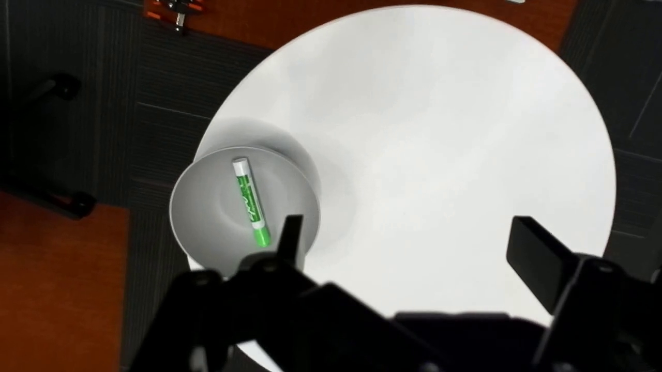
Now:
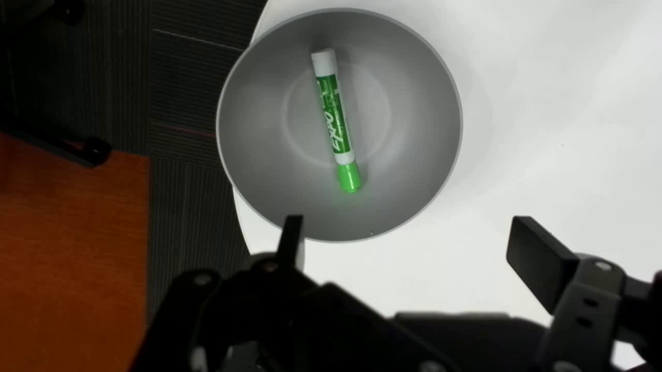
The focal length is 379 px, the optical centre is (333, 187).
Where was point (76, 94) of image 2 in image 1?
[68, 156]
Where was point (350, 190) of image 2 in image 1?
[263, 245]
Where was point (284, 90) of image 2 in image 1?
[217, 182]
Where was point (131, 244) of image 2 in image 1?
[109, 287]
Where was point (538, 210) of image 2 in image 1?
[397, 257]
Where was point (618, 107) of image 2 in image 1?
[436, 189]
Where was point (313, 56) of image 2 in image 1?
[234, 164]
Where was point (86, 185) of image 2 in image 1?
[71, 234]
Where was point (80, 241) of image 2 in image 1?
[62, 285]
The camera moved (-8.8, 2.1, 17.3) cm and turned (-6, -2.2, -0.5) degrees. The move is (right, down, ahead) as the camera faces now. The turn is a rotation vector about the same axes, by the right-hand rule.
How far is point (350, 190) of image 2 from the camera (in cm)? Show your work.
Match in image 1: (263, 245)
Lens distortion: small
Without the rotation = (263, 245) rotated by (6, 2.2, 0.5) degrees = (278, 204)
Parallax in x = 278 - 350 = -72 px
Pixels from centre = 278 - 333 = -55 px
Depth = (focal length * move right - pixels from centre * move ahead) / parallax = (379 * (-8.8) - (-55) * 17.3) / (-72) = (-3335.2 - (-951.5)) / (-72) = -2383.7 / (-72) = 33.1 cm
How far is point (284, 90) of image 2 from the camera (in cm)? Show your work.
Match in image 1: (217, 182)
Lens distortion: small
Without the rotation = (217, 182) rotated by (6, 2.2, 0.5) degrees = (232, 141)
Parallax in x = 232 - 284 = -52 px
Pixels from centre = 232 - 333 = -101 px
Depth = (focal length * move right - pixels from centre * move ahead) / parallax = (379 * (-8.8) - (-101) * 17.3) / (-52) = (-3335.2 - (-1747.3)) / (-52) = -1587.9 / (-52) = 30.5 cm
